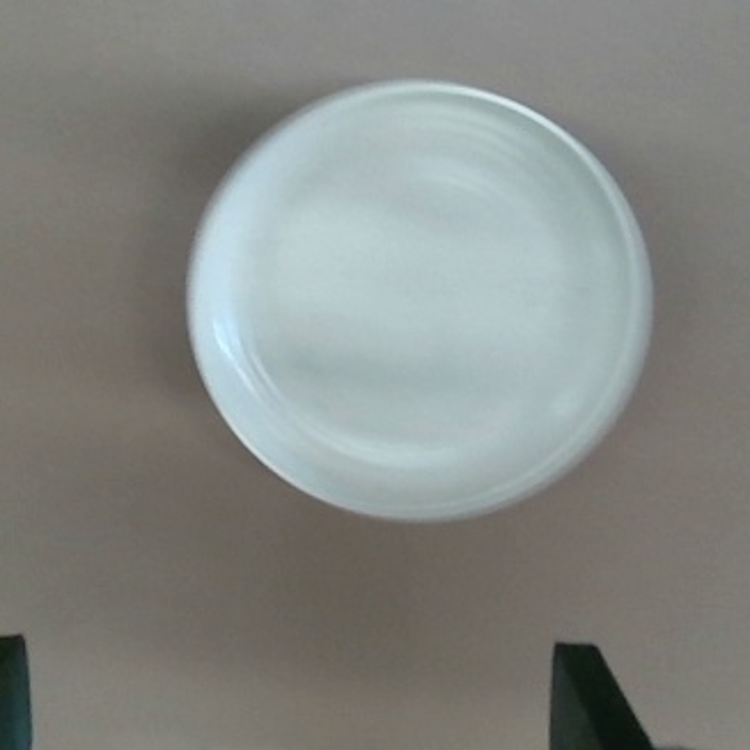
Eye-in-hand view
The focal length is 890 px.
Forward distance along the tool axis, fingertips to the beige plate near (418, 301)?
0.250 metres
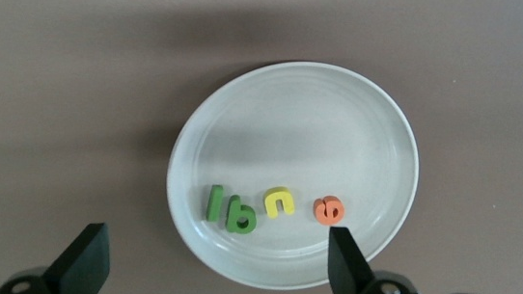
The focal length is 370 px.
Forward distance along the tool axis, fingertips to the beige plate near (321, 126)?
0.142 metres
